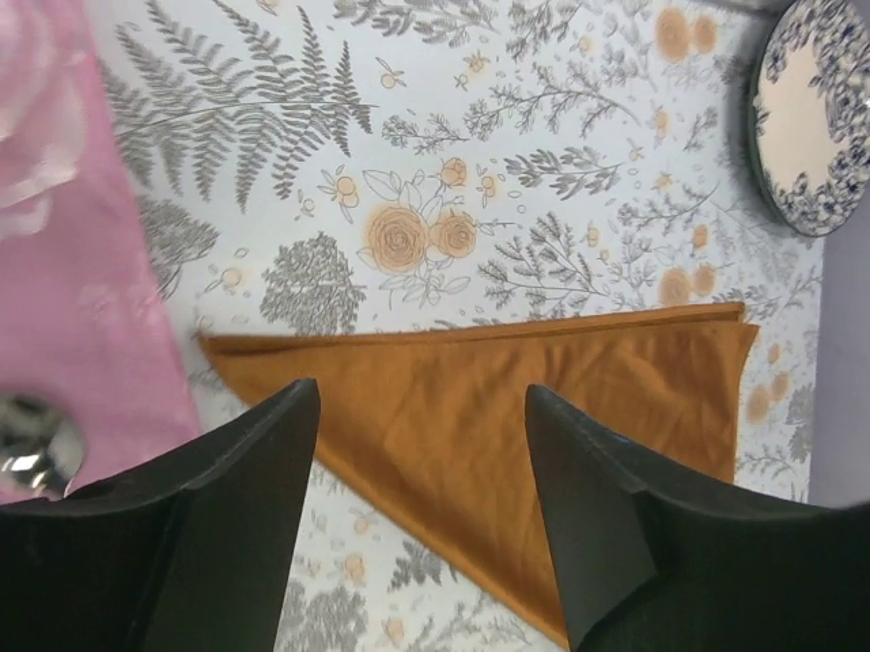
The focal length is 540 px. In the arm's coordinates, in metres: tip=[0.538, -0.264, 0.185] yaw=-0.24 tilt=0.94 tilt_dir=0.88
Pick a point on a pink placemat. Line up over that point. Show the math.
Pink placemat: pixel (86, 336)
Spot straight below the gripper: (270, 347)
Gap right in the image ≈ -0.085 m
Gap up in the image ≈ 0.009 m
Image right, in the arm's axes = (cos(yaw), sin(yaw)) = (cos(-0.24), sin(-0.24)) = (0.971, -0.238)
Image up, in the arm's axes = (-sin(yaw), cos(yaw)) = (0.238, 0.971)
Move = gap right × image right + gap up × image up = -0.085 × (0.971, -0.238) + 0.009 × (0.238, 0.971) = (-0.080, 0.029) m
Target = tip + move = (0.538, -0.264) + (-0.080, 0.029) = (0.458, -0.235) m
Length of the move = √((-0.080)² + 0.029²) = 0.085 m
Lined up to begin with (within 0.02 m)? 0.085 ≥ 0.02, so no
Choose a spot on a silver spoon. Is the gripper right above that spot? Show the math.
Silver spoon: pixel (41, 440)
Spot straight below the gripper: (270, 347)
Gap right in the image ≈ -0.102 m
Gap up in the image ≈ -0.034 m
Image right, in the arm's axes = (cos(yaw), sin(yaw)) = (cos(-0.24), sin(-0.24)) = (0.971, -0.238)
Image up, in the arm's axes = (-sin(yaw), cos(yaw)) = (0.238, 0.971)
Move = gap right × image right + gap up × image up = -0.102 × (0.971, -0.238) + (-0.034) × (0.238, 0.971) = (-0.107, -0.009) m
Target = tip + move = (0.538, -0.264) + (-0.107, -0.009) = (0.431, -0.273) m
Length of the move = √((-0.107)² + (-0.009)²) = 0.107 m
Lined up (within 0.02 m)? 0.107 ≥ 0.02, so no
